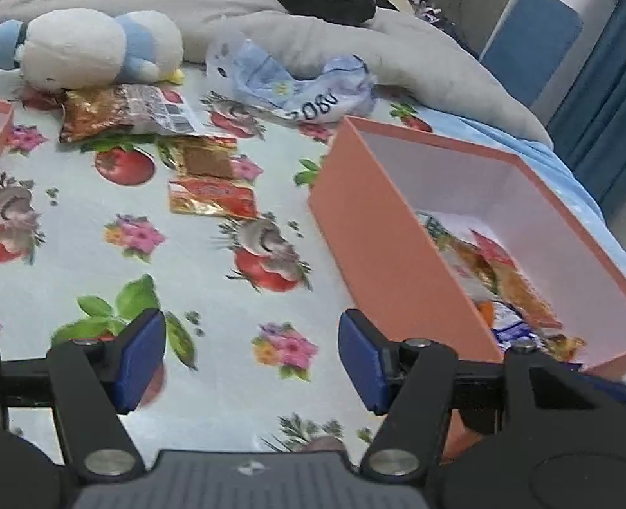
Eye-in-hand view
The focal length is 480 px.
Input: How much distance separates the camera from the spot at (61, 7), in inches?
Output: 22.5 inches from the camera.
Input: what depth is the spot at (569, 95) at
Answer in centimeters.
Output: Roughly 234.3 centimeters from the viewpoint.
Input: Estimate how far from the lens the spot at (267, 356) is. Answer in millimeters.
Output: Estimated at 394 millimeters.
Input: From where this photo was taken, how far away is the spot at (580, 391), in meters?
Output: Close to 0.082 meters.
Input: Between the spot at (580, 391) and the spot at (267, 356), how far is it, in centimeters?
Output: I'd say 33.0 centimeters.
